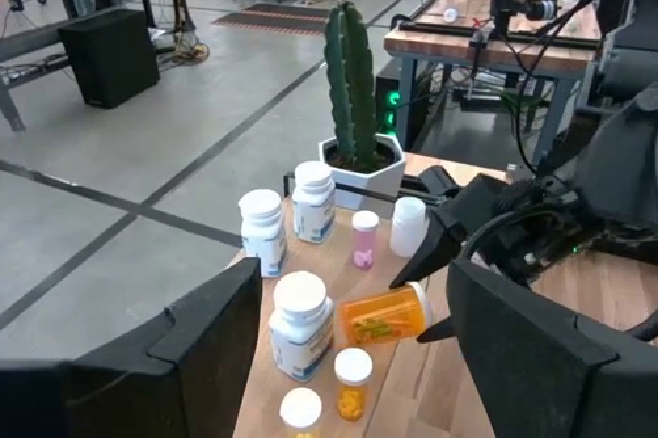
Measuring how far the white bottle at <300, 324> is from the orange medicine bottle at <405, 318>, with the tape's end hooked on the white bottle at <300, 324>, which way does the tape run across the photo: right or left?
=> Right.
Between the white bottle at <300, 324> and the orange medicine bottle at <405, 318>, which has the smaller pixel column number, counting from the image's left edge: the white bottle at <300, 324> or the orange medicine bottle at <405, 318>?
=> The white bottle.
